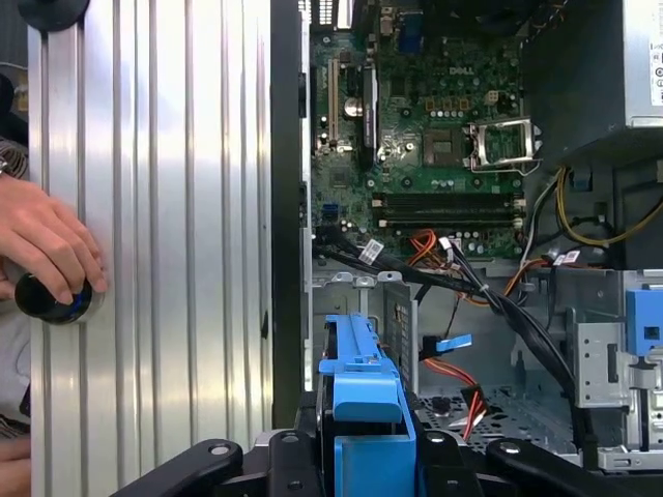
Distance from camera: which is greater, the spot at <406, 459> or the knob located at <46, 298>?
knob located at <46, 298>
Find how much deeper the spot at <106, 138> is than the spot at <295, 284> in this image. Use centimeters. Leave out the unit.
17
Depth of the slatted table located at <156, 207> from the viewer in centimeters? Leave out the unit.
45
Tell me how far into the scene the spot at <111, 428> sits, measured from the camera. Use centimeters. Leave out the unit.
44
